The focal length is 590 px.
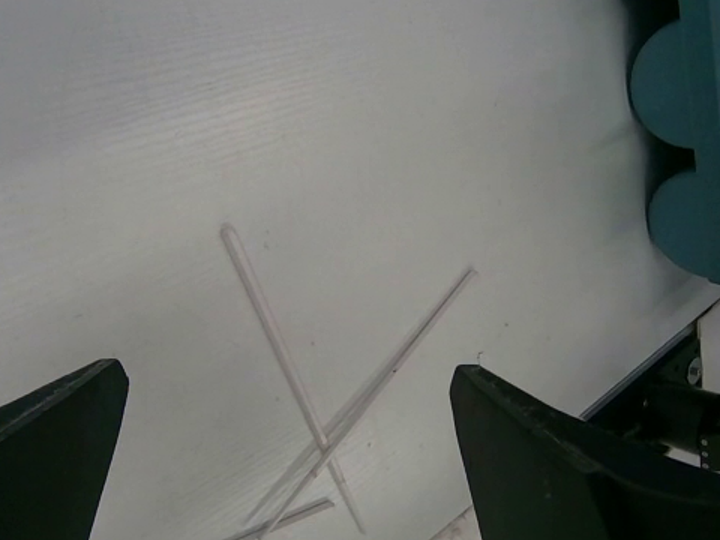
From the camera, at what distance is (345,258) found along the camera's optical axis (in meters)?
0.361

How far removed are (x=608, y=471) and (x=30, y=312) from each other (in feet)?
0.835

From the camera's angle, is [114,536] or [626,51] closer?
[114,536]

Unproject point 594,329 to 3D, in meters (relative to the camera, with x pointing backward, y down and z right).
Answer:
(-0.534, 0.053, 0.207)

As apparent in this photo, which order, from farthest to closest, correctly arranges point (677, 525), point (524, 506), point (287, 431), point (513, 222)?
point (513, 222) > point (287, 431) > point (524, 506) > point (677, 525)

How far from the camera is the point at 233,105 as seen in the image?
30.7cm

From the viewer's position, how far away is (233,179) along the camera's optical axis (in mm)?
311

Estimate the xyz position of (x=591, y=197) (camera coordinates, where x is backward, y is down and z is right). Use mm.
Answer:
(-507, -60, 191)

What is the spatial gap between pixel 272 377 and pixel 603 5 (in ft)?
1.286

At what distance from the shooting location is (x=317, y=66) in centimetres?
33.5

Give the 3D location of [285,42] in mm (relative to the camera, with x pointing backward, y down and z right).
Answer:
(-322, -122, -41)

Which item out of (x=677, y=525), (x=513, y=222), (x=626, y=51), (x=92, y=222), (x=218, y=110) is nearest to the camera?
(x=677, y=525)

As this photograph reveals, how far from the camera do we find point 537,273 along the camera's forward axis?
476mm

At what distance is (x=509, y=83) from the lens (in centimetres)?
43.2

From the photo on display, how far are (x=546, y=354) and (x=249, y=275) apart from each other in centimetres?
28.7

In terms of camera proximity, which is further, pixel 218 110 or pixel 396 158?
pixel 396 158

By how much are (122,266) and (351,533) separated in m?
0.238

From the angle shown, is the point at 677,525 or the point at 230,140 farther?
the point at 230,140

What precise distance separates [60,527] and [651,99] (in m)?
0.528

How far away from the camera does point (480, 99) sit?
0.416m

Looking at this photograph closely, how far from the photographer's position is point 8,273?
24.8 centimetres

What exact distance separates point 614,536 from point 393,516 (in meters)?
0.366

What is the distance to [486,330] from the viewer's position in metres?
0.447
